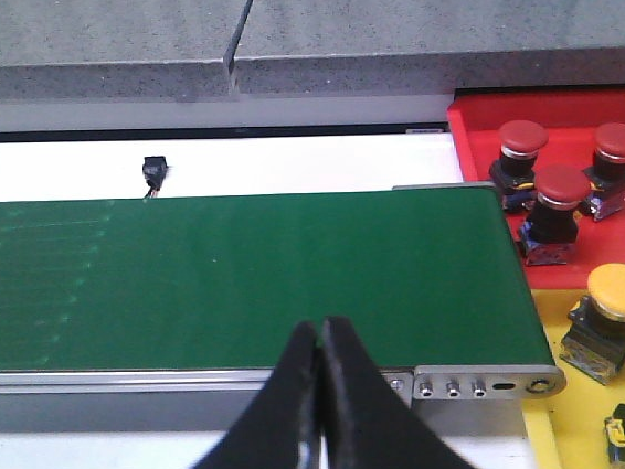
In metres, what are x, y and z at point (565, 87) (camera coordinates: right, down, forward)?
(0.249, -0.144, 0.532)

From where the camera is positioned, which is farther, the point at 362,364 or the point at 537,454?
the point at 537,454

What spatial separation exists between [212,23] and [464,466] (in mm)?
578

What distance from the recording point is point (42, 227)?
400mm

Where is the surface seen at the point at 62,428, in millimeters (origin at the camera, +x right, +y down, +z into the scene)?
(-161, 125, 360)

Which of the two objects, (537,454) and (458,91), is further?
(458,91)

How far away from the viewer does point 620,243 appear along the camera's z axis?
0.443 meters

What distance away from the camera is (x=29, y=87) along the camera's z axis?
54.9 centimetres

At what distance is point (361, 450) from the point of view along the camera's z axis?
2.71 inches

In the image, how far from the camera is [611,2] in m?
0.549

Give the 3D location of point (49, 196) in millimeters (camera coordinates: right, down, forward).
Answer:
(-257, -37, 536)

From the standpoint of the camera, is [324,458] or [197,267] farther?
[197,267]

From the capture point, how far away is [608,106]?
537 millimetres

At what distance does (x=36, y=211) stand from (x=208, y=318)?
178 mm

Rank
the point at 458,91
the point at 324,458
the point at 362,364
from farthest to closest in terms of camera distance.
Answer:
the point at 458,91 → the point at 324,458 → the point at 362,364

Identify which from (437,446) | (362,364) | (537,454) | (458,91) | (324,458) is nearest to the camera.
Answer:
(437,446)

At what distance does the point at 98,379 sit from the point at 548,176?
326 millimetres

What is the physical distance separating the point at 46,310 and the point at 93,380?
0.203 ft

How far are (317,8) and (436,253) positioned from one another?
1.158 feet

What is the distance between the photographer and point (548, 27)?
1.709ft

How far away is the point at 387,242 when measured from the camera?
0.368 metres

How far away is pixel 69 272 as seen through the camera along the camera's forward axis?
1.205 feet

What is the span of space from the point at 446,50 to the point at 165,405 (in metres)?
0.386
